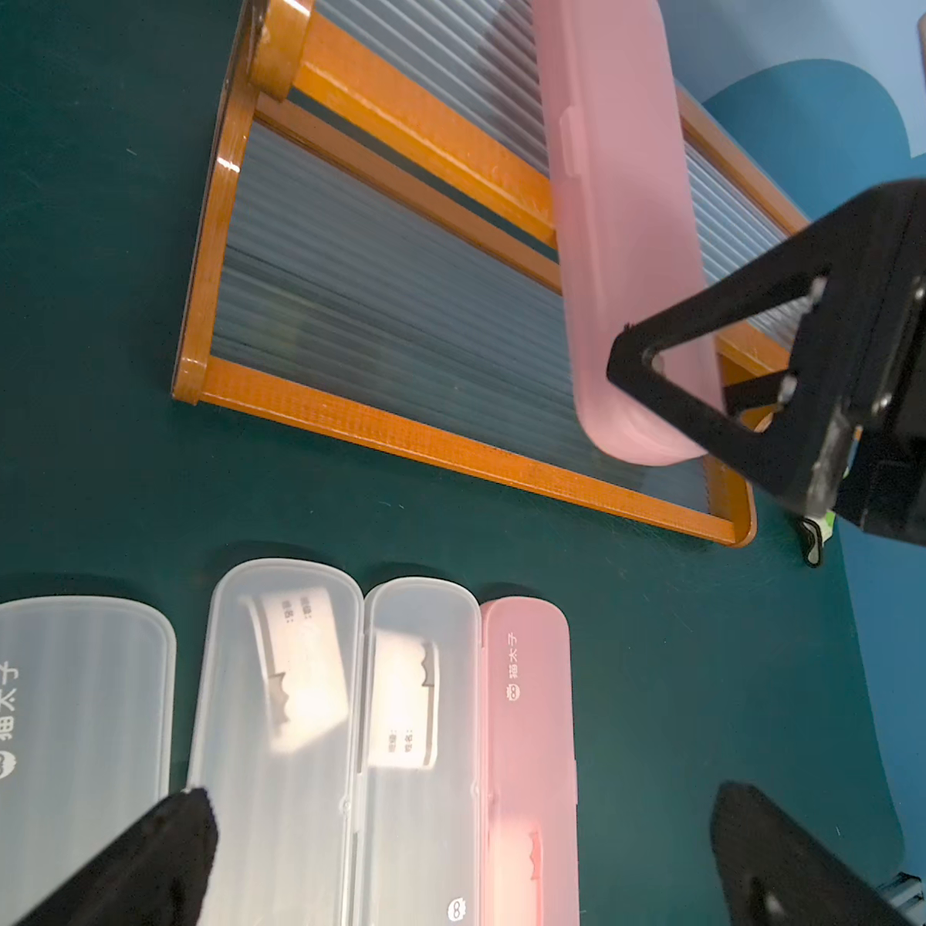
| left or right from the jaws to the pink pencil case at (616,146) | right |
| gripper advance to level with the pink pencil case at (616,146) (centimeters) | 16 |
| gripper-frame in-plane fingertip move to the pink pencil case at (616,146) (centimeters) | 5 right and 11 up |
